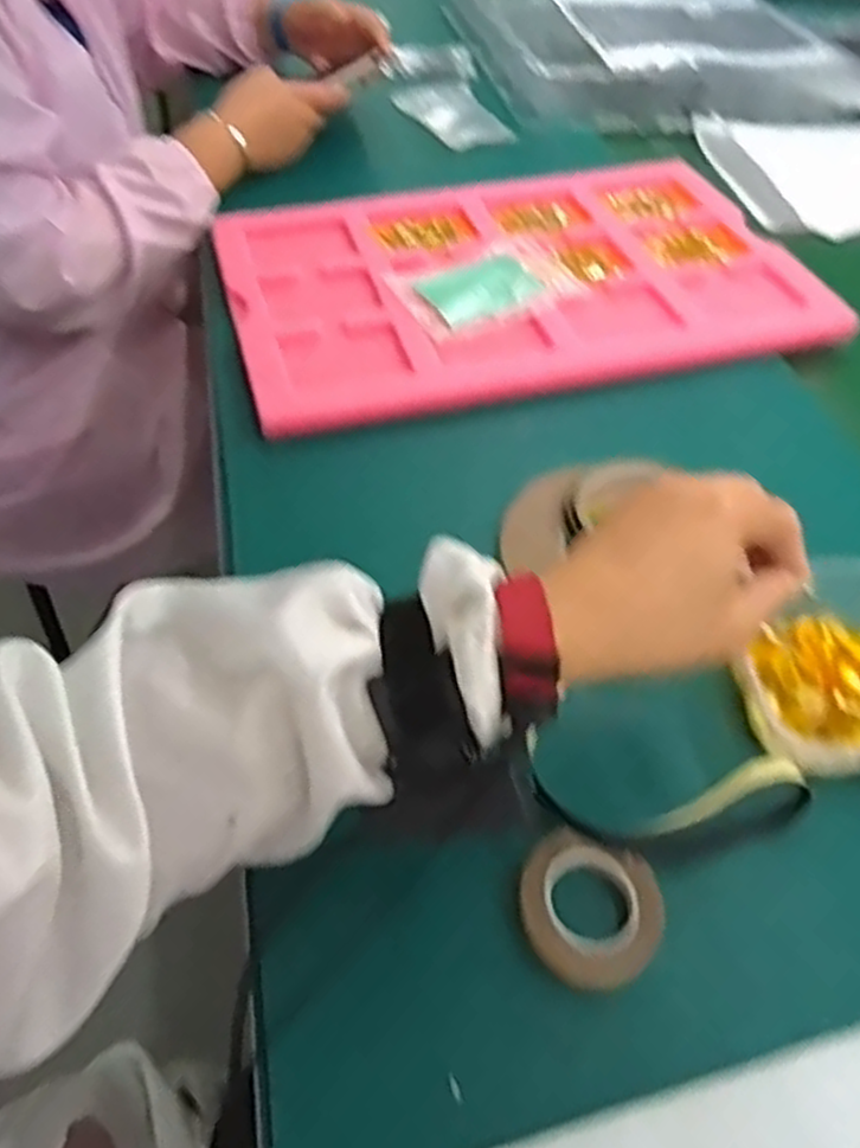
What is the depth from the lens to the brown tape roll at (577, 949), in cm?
39.2
